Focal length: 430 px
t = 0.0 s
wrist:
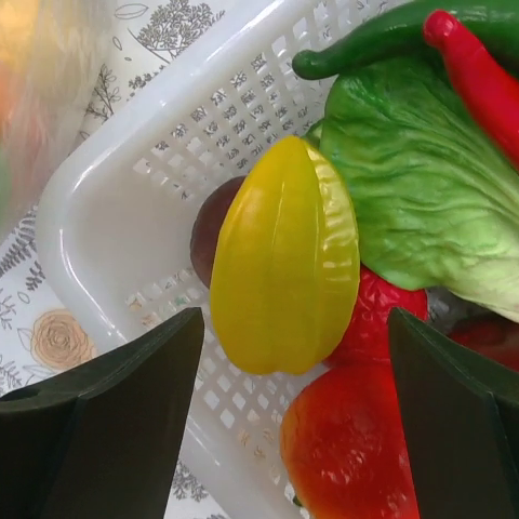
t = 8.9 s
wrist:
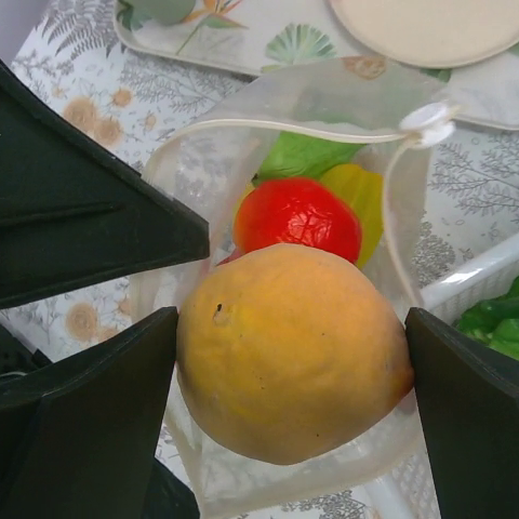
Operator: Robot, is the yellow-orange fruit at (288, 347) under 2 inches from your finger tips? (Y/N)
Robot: Y
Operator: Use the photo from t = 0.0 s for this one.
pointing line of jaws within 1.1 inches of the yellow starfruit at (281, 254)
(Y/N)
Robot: Y
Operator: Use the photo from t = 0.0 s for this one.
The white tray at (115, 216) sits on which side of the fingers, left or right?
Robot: left
